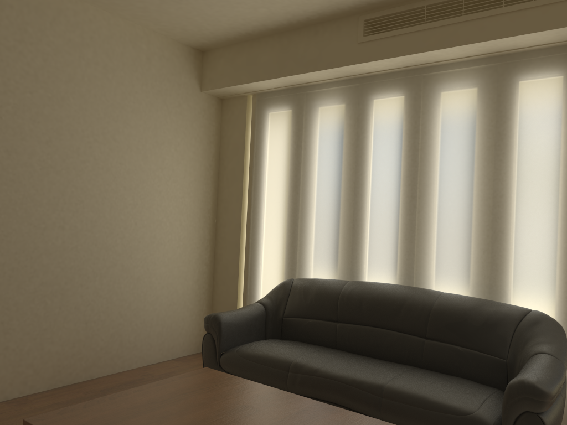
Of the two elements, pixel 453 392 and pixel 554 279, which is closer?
pixel 453 392

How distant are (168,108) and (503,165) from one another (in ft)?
9.53

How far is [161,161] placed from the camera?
4.50m

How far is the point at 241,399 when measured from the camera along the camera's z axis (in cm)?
237

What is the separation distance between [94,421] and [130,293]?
2303 millimetres

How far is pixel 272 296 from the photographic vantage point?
4.09 m

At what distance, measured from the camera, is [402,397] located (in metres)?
2.70

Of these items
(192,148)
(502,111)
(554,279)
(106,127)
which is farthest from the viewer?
(192,148)

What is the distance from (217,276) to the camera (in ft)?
16.5

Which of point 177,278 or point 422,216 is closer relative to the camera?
point 422,216

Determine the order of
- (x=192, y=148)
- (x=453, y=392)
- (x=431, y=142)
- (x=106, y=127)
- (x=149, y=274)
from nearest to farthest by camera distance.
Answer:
1. (x=453, y=392)
2. (x=431, y=142)
3. (x=106, y=127)
4. (x=149, y=274)
5. (x=192, y=148)

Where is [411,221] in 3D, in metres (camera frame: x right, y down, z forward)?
(0.98, 0.07, 3.79)

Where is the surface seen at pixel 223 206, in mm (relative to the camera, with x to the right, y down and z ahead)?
(-615, -65, 5024)

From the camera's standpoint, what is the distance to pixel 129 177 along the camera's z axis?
4.23 meters

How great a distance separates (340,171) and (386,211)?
0.55 m

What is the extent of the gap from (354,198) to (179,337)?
2.16 meters

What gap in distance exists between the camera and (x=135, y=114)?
426 cm

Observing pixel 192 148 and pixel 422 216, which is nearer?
pixel 422 216

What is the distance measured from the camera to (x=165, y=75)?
4509 millimetres

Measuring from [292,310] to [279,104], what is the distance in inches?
76.0

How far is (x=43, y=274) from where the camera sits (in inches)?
144

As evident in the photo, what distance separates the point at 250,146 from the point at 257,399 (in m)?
2.92

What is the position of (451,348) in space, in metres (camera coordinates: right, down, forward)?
(1.07, 0.87, 3.13)
